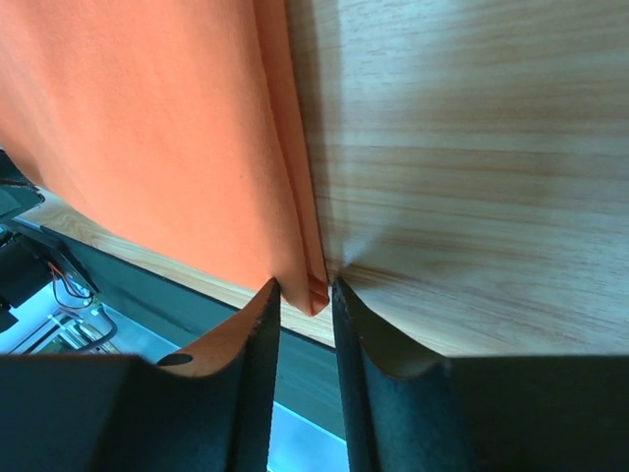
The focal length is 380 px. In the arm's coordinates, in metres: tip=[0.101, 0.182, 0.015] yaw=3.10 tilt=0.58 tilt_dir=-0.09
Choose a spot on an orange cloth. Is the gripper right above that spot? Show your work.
Orange cloth: pixel (151, 112)
Where the gripper would land: (307, 286)
Offset right in the image ≈ -0.074 m
Offset up in the image ≈ 0.050 m
Image right, in the arm's axes = (cos(yaw), sin(yaw)) = (cos(3.10), sin(3.10)) = (-0.999, 0.042)
Image up, in the arm's axes = (-sin(yaw), cos(yaw)) = (-0.042, -0.999)
Move = offset right · image right + offset up · image up = -0.074 · (-0.999, 0.042) + 0.050 · (-0.042, -0.999) = (0.072, -0.053) m
New position = tip + move = (0.101, 0.182) + (0.072, -0.053) = (0.173, 0.129) m
Length of the move = √(0.072² + (-0.053)²) = 0.089 m
Lined up (within 0.02 m)? 0.089 ≥ 0.02, so no
